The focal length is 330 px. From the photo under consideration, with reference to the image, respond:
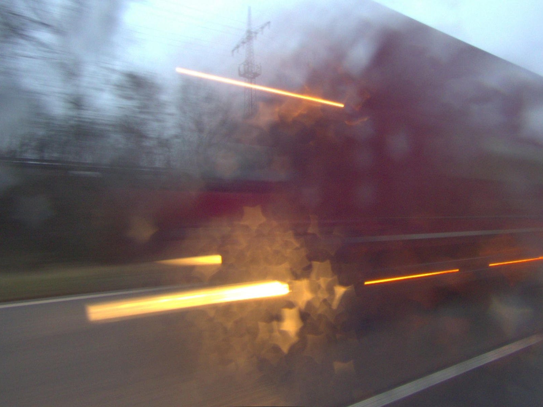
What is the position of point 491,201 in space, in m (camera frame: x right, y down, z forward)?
(3.20, -0.03, 4.86)

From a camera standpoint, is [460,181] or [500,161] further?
[500,161]

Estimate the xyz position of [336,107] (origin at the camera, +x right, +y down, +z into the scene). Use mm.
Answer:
(710, -1012, 3684)

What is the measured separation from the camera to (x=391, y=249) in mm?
4135

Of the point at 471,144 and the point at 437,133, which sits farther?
the point at 471,144

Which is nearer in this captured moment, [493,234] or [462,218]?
[462,218]

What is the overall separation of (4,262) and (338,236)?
1012 centimetres

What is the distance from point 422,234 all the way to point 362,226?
40.5 inches

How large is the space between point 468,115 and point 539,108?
229cm

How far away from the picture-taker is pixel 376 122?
3.82 metres

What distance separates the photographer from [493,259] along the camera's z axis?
4.98 meters

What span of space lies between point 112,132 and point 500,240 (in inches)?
441

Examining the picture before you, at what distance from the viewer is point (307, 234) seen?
11.5 feet

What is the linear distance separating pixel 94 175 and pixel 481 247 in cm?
1002

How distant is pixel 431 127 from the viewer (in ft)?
13.4

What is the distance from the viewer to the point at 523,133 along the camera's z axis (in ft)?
17.3

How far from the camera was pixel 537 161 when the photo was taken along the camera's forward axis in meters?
5.53

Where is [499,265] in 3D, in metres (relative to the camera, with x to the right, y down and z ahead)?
(3.56, 0.92, 5.21)

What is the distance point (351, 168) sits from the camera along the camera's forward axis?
408 centimetres

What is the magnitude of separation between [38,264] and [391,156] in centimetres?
997

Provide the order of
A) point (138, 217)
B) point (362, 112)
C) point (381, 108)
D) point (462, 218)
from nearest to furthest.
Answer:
point (362, 112) < point (381, 108) < point (462, 218) < point (138, 217)

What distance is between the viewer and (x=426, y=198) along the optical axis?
13.6 ft

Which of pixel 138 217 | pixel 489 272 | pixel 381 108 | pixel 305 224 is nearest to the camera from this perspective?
pixel 305 224
